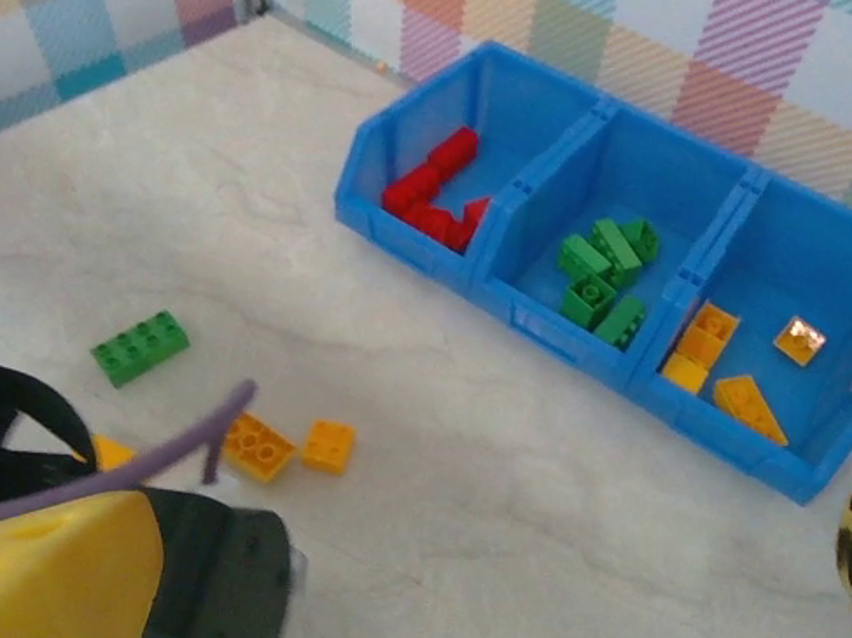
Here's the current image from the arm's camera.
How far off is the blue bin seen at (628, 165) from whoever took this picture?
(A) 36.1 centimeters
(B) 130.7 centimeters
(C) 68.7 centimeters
(C)
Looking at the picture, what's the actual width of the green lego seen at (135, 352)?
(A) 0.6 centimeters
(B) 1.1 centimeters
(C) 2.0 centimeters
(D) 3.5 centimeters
(D)
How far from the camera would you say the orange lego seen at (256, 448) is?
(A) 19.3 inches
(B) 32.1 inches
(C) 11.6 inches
(A)
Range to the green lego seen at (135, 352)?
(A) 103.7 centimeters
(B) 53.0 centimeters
(B)
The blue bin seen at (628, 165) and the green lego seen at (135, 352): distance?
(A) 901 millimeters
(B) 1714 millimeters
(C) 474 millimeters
(C)
